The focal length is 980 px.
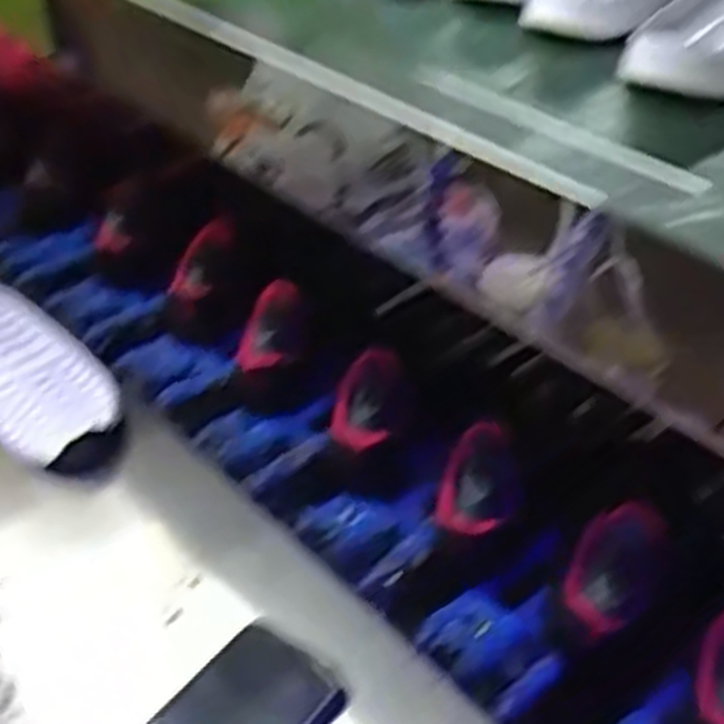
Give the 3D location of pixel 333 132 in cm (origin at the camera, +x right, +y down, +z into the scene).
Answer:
(-3.3, -26.5, 114.0)

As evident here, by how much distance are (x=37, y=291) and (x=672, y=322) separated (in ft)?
2.224

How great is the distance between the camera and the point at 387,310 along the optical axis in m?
0.875

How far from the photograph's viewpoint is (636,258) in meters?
0.979

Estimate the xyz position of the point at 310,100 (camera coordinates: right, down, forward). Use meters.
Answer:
(-0.058, -0.296, 1.117)

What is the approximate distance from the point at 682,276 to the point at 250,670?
1.993 feet

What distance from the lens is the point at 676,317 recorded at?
0.992 meters

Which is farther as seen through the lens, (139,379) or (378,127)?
(378,127)

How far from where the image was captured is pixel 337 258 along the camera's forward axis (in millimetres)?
863

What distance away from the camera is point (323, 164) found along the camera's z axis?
3.806 ft

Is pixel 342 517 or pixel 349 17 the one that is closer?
pixel 349 17

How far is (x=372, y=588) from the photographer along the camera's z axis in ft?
2.430

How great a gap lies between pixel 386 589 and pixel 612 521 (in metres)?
0.181

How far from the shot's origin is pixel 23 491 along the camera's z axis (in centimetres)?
127.4

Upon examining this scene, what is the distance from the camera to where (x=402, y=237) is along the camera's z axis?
1.093 metres

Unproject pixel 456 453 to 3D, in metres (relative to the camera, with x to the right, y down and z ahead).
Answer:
(0.071, 0.069, 0.737)

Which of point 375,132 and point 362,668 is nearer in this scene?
point 362,668

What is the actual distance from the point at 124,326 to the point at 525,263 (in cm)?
44.2

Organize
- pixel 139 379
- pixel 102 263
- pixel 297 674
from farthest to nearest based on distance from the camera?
pixel 102 263, pixel 139 379, pixel 297 674

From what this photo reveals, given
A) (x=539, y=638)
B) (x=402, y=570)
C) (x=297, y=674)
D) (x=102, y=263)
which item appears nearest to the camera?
(x=297, y=674)

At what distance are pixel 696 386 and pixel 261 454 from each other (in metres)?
0.446

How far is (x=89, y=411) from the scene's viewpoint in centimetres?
80.9

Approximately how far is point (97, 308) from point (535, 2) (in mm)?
641
